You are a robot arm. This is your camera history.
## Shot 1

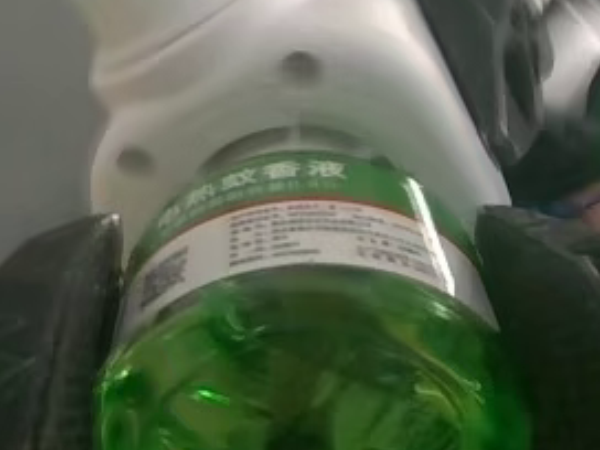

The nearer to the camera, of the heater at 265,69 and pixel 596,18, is the heater at 265,69.
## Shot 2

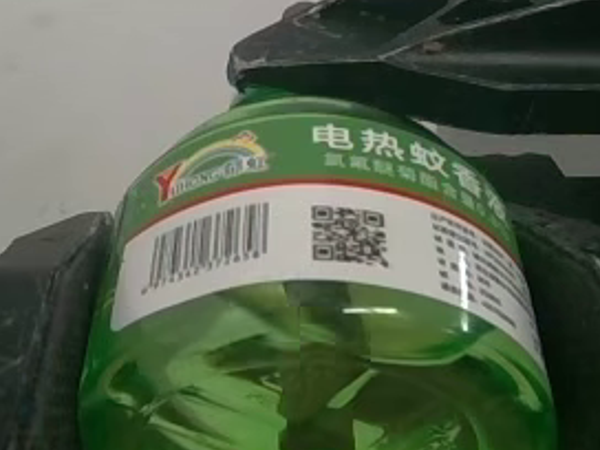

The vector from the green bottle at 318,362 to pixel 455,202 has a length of 2.0 centimeters.
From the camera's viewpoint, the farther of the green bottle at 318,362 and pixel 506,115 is pixel 506,115.
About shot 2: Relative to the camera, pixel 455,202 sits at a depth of 7.9 centimeters.
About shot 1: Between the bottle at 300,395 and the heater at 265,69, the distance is 4.3 centimeters.
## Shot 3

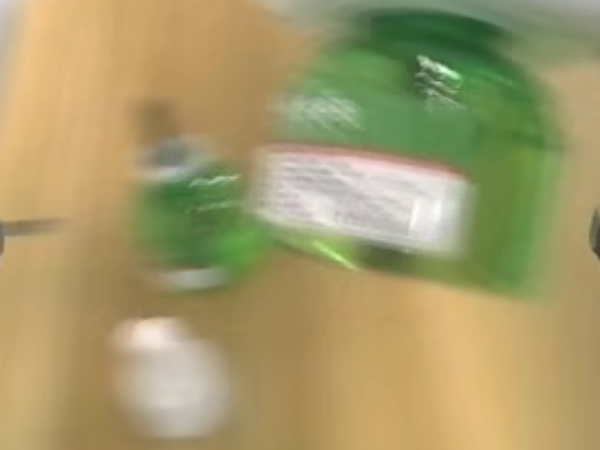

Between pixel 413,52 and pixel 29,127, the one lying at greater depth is pixel 29,127.
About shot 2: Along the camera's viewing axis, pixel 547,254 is 8.1 centimeters out.
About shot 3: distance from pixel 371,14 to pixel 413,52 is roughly 0.7 centimeters
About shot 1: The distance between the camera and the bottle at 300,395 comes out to 8.7 centimeters.
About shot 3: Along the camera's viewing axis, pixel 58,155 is 38.5 centimeters out.
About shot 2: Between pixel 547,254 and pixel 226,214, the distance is 3.0 centimeters.
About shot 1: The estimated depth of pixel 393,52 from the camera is 10.8 centimeters.
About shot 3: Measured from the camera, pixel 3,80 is 43.8 centimeters away.
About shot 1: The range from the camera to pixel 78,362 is 7.7 centimeters.
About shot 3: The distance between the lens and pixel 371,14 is 10.2 centimeters.
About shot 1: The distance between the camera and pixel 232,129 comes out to 11.2 centimeters.
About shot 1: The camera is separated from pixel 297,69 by 10.9 centimeters.
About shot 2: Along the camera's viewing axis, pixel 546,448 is 7.9 centimeters out.
